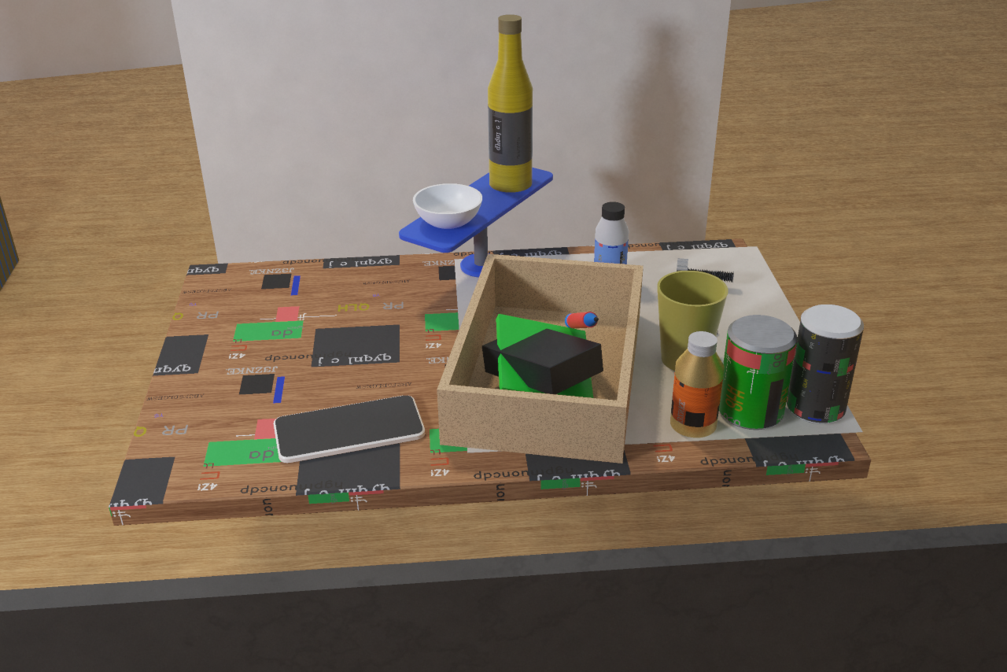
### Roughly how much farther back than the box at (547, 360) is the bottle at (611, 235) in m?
Approximately 0.23m.

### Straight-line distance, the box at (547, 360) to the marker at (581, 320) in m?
Approximately 0.08m.

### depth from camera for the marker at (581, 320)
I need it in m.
Approximately 1.20m.

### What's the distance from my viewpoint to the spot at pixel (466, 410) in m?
Approximately 1.12m.

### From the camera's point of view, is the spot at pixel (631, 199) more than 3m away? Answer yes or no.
No.

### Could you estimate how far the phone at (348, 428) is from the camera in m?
Approximately 1.17m.

